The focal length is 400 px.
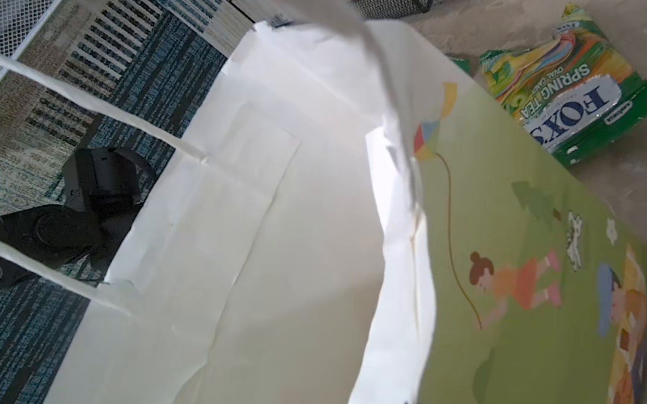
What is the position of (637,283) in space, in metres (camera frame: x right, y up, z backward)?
(0.186, -0.046, -0.207)

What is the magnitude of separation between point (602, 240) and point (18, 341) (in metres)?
0.749

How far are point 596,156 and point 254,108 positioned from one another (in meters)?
0.279

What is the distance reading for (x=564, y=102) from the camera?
315mm

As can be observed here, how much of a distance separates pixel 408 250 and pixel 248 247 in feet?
0.431

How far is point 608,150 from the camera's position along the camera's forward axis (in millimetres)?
299

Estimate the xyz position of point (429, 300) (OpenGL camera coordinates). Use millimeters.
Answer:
(25, -22, -91)

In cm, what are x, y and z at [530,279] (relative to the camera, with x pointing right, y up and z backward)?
(8.3, -2.9, -14.8)

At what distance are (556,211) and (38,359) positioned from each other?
74.2cm

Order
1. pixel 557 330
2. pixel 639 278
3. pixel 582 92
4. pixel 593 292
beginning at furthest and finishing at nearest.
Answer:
pixel 582 92 → pixel 639 278 → pixel 593 292 → pixel 557 330

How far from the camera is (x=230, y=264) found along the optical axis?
0.211 meters

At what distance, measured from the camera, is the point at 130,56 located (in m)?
0.700

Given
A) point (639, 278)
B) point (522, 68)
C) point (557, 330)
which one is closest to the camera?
point (557, 330)

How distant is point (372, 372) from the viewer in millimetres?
99

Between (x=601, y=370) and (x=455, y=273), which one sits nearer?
(x=455, y=273)

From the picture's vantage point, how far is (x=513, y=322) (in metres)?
0.140

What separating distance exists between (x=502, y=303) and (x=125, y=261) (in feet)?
0.528

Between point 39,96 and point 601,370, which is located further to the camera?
point 39,96

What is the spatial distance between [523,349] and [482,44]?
1.413 feet

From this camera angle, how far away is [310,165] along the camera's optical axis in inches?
8.64

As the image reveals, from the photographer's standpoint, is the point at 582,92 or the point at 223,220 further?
the point at 582,92

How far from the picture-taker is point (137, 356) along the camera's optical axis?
191 mm

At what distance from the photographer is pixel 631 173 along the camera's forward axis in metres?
0.278
